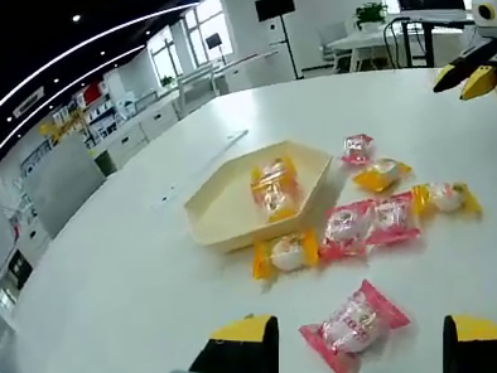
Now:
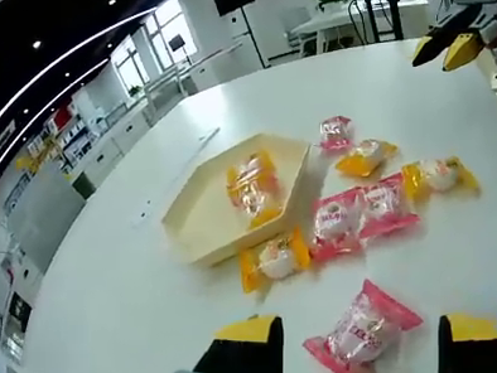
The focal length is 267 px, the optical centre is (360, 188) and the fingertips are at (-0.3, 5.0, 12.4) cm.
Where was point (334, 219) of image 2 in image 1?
[345, 225]
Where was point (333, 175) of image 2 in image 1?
[350, 187]
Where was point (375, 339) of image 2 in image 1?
[364, 331]
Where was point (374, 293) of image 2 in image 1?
[370, 292]
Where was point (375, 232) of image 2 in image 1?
[380, 241]
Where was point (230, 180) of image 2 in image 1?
[254, 179]
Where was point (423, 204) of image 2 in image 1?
[428, 221]
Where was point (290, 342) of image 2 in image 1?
[287, 330]
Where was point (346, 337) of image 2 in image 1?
[338, 325]
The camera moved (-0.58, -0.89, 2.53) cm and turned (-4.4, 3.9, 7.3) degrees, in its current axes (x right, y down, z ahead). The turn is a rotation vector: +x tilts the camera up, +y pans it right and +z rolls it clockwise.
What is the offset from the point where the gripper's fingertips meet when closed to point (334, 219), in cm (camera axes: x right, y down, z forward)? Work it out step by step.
Same point in image 1: (345, 225)
Lens distortion: small
Without the rotation = (345, 225) rotated by (4.4, -3.9, -7.3) degrees = (330, 207)
Shift in y = 207 - 219 = -12 px
Pixels from centre = 207 - 188 = 19 px
Depth = (focal length * move down - pixels from centre * move ahead) / shift = (267 * (-0.89) - 19 * 2.53) / (-12) = (-237.63 - 48.07) / (-12) = -285.7 / (-12) = 23.8 cm
Right of the camera = (x - centre x) * depth / focal length = (334 - 360) * 23.8 / 267 = -2.3 cm
Down from the camera = (y - centre y) * depth / focal length = (219 - 188) * 23.8 / 267 = 2.8 cm
Offset = (right, down, depth) - fingertips = (-2.3, 2.8, 23.8) - (-0.3, 5.0, 12.4) = (-2.0, -2.2, 11.4) cm
If I closed now, would that point be between the fingertips? no
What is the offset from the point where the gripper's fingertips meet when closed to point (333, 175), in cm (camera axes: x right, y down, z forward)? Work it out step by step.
Same point in image 1: (350, 187)
Lens distortion: small
Without the rotation = (350, 187) rotated by (4.4, -3.9, -7.3) degrees = (330, 169)
Shift in y = 169 - 175 = -6 px, too small to triangulate
Depth ~ 30.8 cm
Right of the camera = (x - centre x) * depth / focal length = (333 - 360) * 30.8 / 267 = -3.1 cm
Down from the camera = (y - centre y) * depth / focal length = (175 - 188) * 30.8 / 267 = -1.5 cm
Offset = (right, down, depth) - fingertips = (-3.1, -1.5, 30.8) - (-0.3, 5.0, 12.4) = (-2.8, -6.5, 18.4) cm
If I closed now, would that point be between the fingertips? no
